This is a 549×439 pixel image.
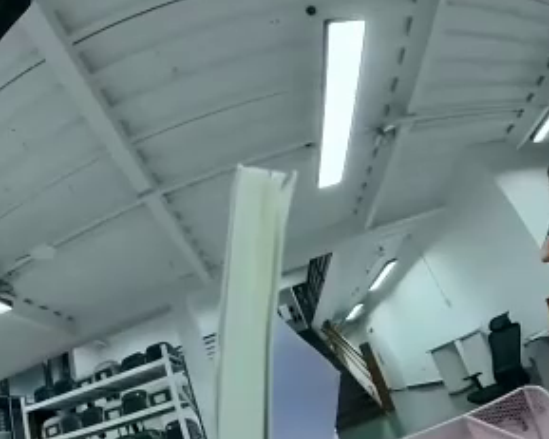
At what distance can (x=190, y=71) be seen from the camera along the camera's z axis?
1681 millimetres

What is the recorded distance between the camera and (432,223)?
3962 millimetres

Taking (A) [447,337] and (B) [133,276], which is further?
(A) [447,337]

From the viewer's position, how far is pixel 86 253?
2.384 m

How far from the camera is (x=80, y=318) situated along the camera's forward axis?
312.7 cm

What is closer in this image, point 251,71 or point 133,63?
point 133,63

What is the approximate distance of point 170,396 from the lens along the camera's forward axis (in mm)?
2308

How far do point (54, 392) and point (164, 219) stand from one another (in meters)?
2.463

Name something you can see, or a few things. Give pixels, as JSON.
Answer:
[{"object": "blue-grey notebook", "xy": [304, 398]}]

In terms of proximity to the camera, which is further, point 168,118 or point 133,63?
point 168,118

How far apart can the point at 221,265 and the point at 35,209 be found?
211.5cm

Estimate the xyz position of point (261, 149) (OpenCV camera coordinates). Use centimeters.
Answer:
(-10.1, -55.5, 235.8)

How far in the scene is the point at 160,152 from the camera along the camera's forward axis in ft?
6.635

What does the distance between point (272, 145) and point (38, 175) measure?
1700 mm

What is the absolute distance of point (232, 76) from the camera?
5.949ft

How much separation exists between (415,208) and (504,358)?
2179 mm

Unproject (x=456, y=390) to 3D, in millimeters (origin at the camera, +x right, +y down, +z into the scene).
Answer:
(2661, 2187, 3190)

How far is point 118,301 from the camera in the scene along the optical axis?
3205mm
